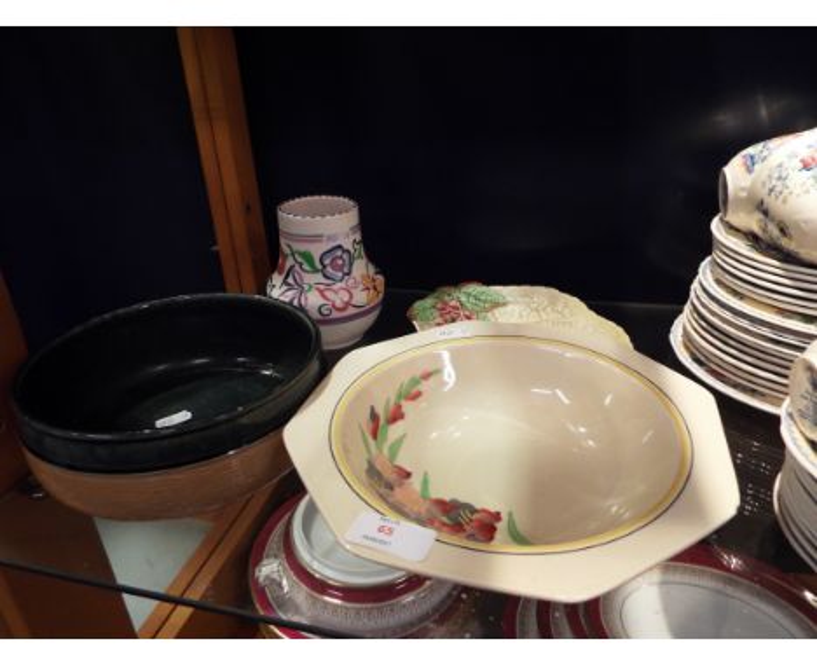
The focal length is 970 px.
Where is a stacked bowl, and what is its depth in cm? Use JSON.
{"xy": [166, 405], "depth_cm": 68.8}
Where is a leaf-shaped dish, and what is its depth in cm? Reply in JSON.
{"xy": [512, 309], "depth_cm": 76.1}
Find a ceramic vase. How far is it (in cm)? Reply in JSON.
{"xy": [327, 268], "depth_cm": 73.0}
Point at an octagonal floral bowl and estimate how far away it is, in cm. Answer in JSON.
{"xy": [519, 454], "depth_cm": 63.3}
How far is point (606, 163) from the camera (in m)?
0.754
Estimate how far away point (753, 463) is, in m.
0.627
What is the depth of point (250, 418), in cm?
58.6
